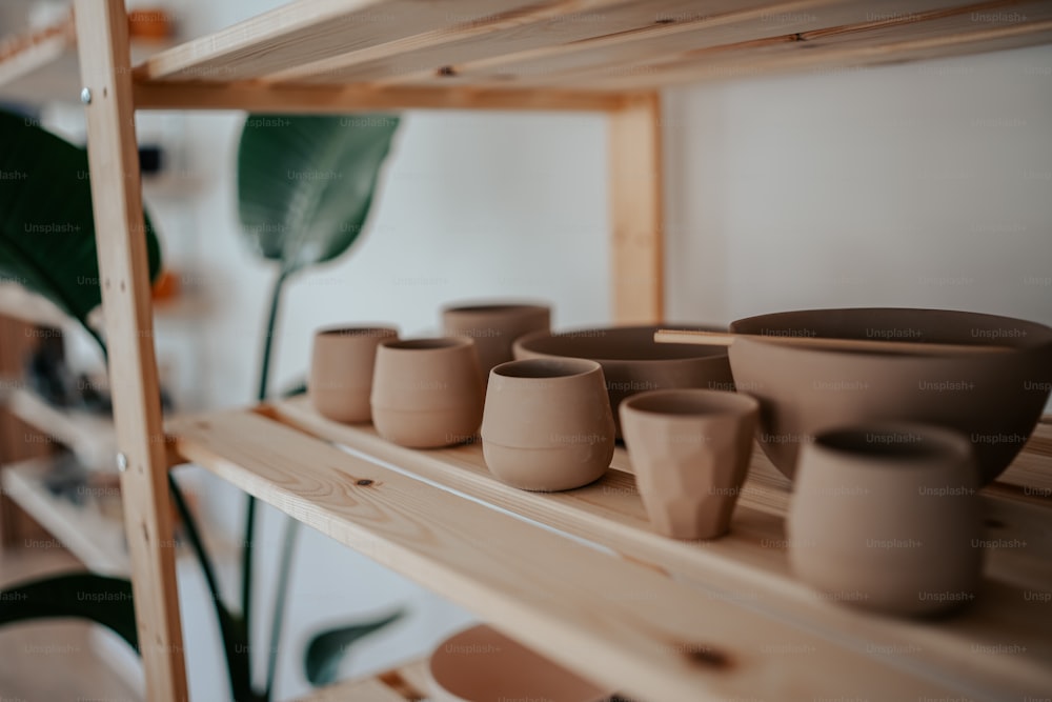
estimated width of the ceramic cup near [887, 518]	93 mm.
the shallow clay bowl near [635, 359] vs the wooden dowel nearer	The wooden dowel.
more distant of the wooden plank near [358, 99] / the ceramic cup near [887, 518]	The wooden plank.
